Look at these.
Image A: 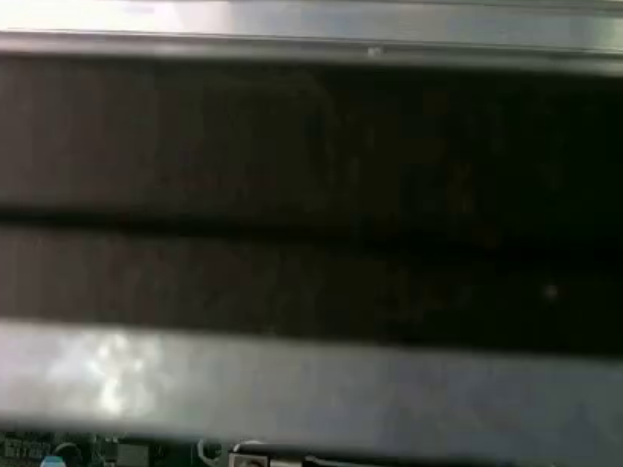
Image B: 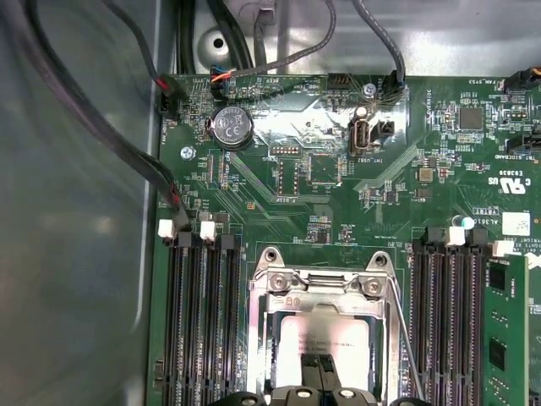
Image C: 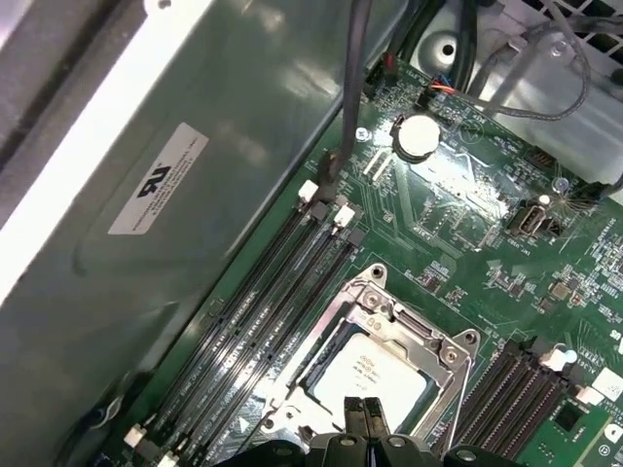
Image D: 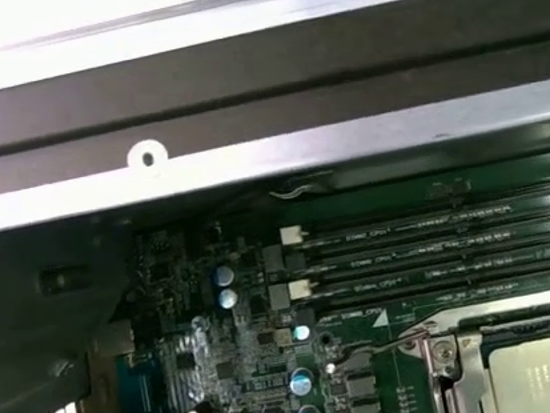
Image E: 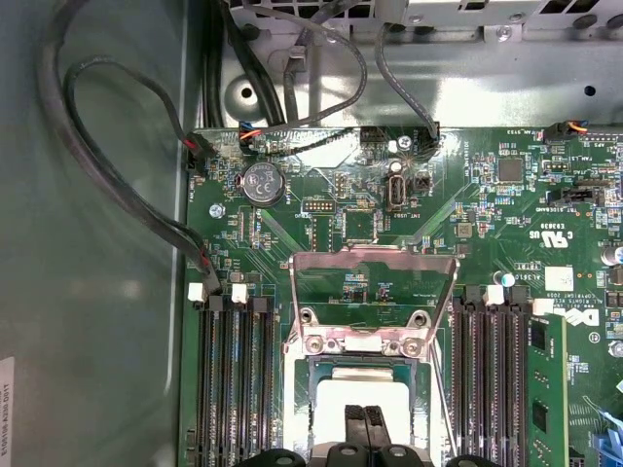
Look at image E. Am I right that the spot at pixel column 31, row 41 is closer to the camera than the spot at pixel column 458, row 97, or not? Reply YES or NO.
YES
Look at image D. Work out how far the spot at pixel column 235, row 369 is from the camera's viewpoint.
21.7 centimeters
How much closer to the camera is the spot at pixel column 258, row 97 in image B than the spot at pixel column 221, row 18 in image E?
4.2 centimeters
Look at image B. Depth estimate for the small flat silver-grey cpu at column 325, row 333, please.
16.1 centimeters
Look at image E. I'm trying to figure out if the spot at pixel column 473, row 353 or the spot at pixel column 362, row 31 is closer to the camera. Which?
the spot at pixel column 473, row 353
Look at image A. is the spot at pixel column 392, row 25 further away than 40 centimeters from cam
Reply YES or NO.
NO
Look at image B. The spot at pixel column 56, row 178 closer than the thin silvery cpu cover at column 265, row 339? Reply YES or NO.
YES
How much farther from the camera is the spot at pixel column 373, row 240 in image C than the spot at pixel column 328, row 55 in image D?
12.7 centimeters
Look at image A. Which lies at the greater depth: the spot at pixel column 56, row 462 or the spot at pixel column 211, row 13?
the spot at pixel column 211, row 13
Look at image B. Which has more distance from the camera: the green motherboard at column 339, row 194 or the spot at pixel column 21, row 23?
the green motherboard at column 339, row 194
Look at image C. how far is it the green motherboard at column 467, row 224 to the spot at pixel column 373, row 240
4.7 centimeters
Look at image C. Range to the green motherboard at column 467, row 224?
19.0 centimeters
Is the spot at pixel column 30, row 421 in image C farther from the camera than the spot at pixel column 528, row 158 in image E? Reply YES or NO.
NO
